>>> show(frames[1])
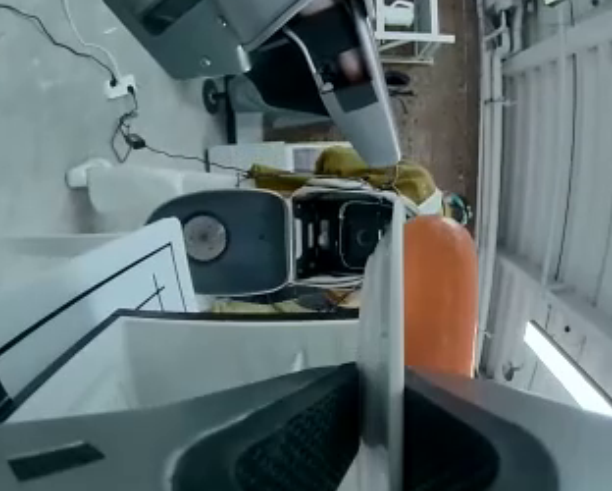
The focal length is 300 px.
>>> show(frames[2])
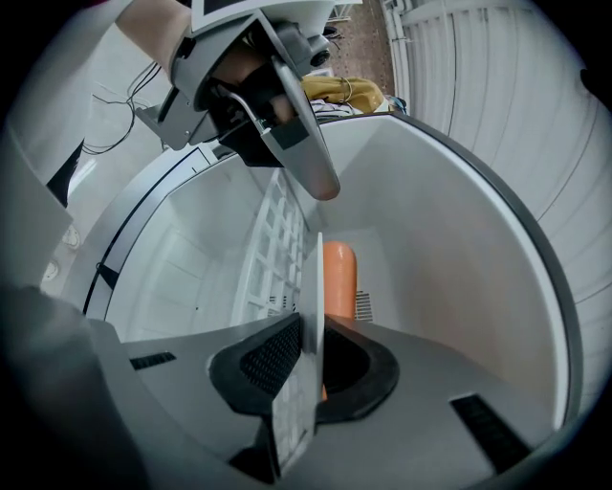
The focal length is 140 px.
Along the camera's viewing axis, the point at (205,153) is 0.40 metres out.
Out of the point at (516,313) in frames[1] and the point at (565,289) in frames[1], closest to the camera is the point at (565,289) in frames[1].
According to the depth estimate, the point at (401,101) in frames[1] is 2.42 metres from the camera.
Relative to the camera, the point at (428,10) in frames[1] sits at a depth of 1.77 metres.
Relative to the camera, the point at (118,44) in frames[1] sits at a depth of 1.31 metres.
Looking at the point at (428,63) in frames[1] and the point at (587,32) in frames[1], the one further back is the point at (428,63) in frames[1].
